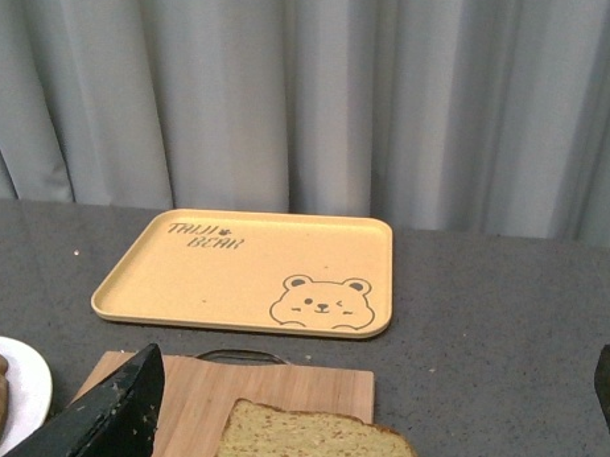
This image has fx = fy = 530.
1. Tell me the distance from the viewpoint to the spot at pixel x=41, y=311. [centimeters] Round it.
about 56 centimeters
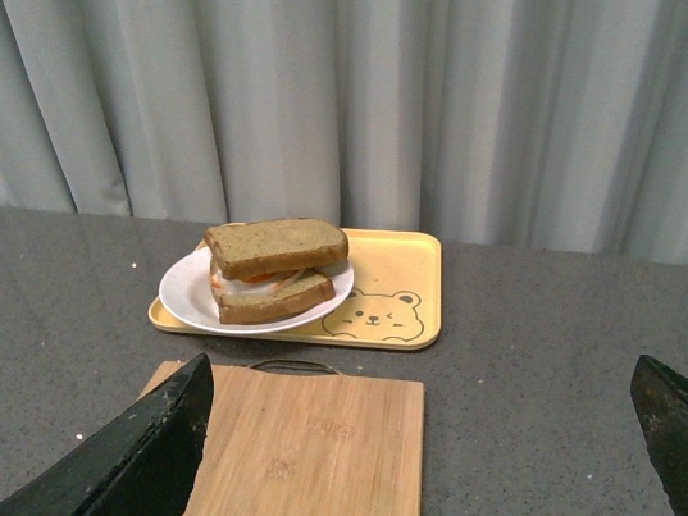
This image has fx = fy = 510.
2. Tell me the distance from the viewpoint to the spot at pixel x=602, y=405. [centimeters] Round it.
about 43 centimeters
